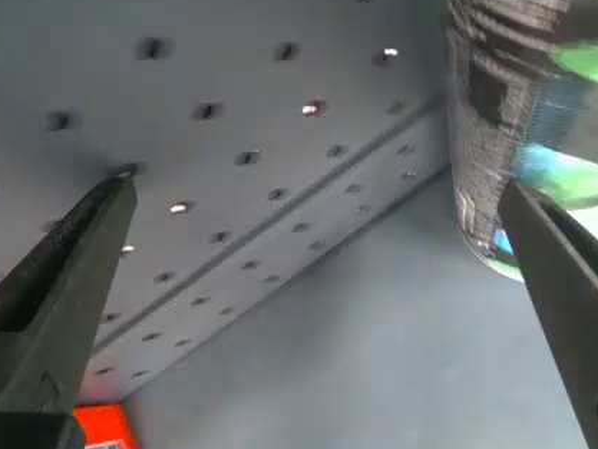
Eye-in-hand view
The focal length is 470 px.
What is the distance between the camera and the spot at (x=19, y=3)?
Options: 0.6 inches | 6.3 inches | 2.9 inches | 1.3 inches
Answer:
2.9 inches
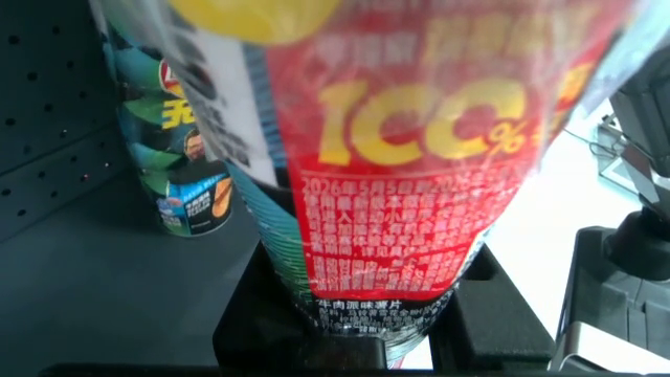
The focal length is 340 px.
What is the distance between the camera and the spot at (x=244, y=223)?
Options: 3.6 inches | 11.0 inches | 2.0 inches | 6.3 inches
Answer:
11.0 inches
